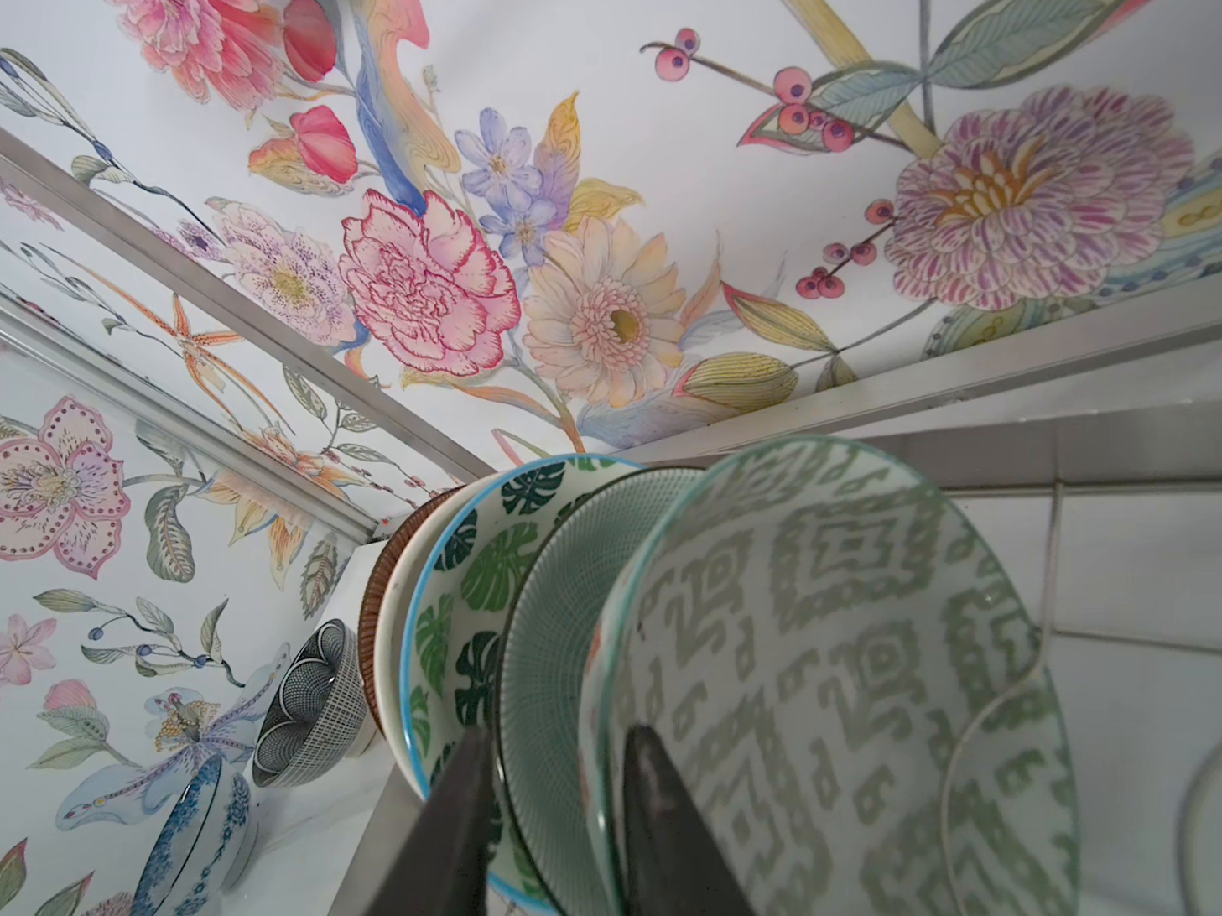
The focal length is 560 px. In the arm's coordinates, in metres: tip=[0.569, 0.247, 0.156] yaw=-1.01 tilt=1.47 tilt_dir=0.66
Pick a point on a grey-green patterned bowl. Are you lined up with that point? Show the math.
Grey-green patterned bowl: pixel (591, 543)
Spot straight below the gripper: (756, 868)
Gap right in the image ≈ 0.000 m
Gap up in the image ≈ 0.058 m
Image right, in the arm's axes = (cos(yaw), sin(yaw)) = (cos(-1.01), sin(-1.01)) = (0.532, -0.847)
Image up, in the arm's axes = (-sin(yaw), cos(yaw)) = (0.847, 0.532)
Move = gap right × image right + gap up × image up = 0.000 × (0.532, -0.847) + 0.058 × (0.847, 0.532) = (0.049, 0.031) m
Goal = tip + move = (0.569, 0.247) + (0.049, 0.031) = (0.618, 0.278) m
Length of the move = √(0.049² + 0.031²) = 0.058 m
Lined up (within 0.02 m)? 0.058 ≥ 0.02, so no
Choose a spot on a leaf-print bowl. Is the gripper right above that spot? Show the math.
Leaf-print bowl: pixel (474, 571)
Spot straight below the gripper: (756, 868)
Gap right in the image ≈ -0.044 m
Gap up in the image ≈ 0.074 m
Image right, in the arm's axes = (cos(yaw), sin(yaw)) = (cos(-1.01), sin(-1.01)) = (0.532, -0.847)
Image up, in the arm's axes = (-sin(yaw), cos(yaw)) = (0.847, 0.532)
Move = gap right × image right + gap up × image up = -0.044 × (0.532, -0.847) + 0.074 × (0.847, 0.532) = (0.039, 0.077) m
Goal = tip + move = (0.569, 0.247) + (0.039, 0.077) = (0.608, 0.324) m
Length of the move = √(0.039² + 0.077²) = 0.086 m
Lined up (within 0.02 m)? 0.086 ≥ 0.02, so no
